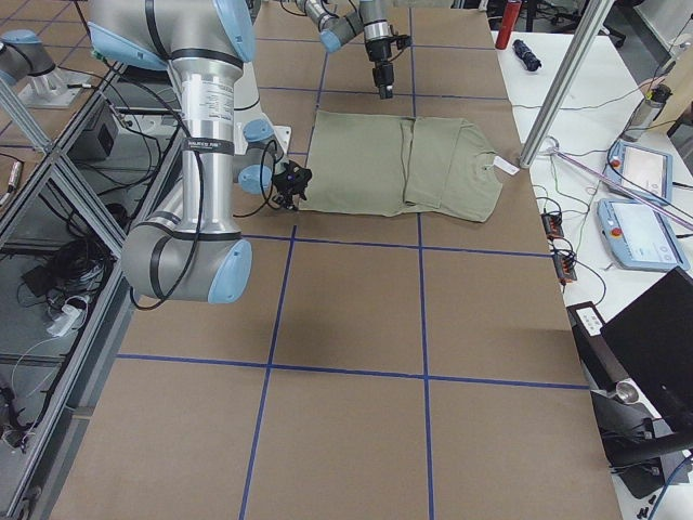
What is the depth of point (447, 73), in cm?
179.5
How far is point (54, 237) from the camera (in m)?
2.16
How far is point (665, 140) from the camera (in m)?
1.70
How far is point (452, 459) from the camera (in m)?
0.90
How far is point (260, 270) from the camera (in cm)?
118.7
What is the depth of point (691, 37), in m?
1.48
